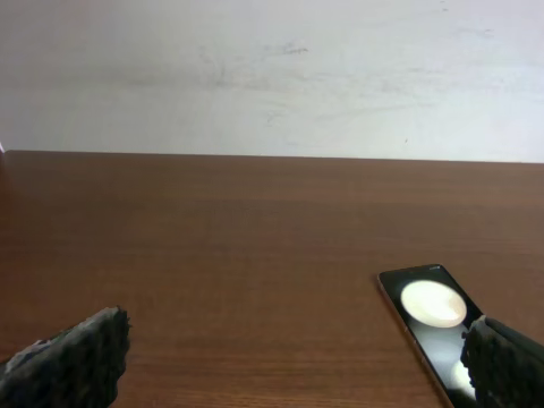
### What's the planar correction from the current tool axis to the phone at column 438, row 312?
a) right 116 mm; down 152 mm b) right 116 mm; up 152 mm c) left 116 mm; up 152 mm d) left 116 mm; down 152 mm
a

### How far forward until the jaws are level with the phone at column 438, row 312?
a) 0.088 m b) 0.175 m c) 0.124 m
b

